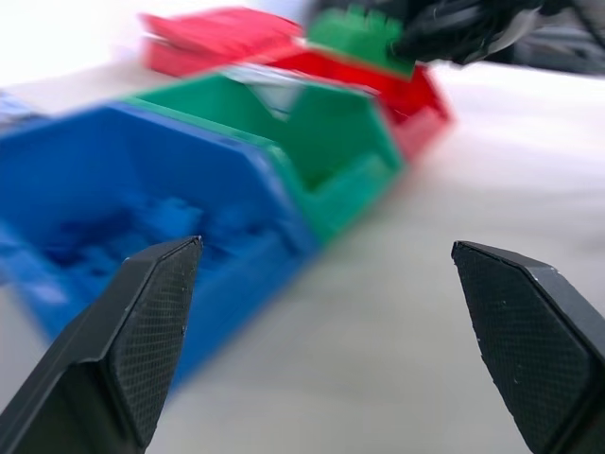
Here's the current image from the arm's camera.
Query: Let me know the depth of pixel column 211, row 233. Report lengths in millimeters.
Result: 231
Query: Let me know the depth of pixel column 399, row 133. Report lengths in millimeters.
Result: 293
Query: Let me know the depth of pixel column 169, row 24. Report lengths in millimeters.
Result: 571
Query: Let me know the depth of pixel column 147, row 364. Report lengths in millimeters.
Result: 67
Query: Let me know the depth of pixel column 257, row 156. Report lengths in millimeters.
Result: 188
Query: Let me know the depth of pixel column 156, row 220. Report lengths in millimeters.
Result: 243
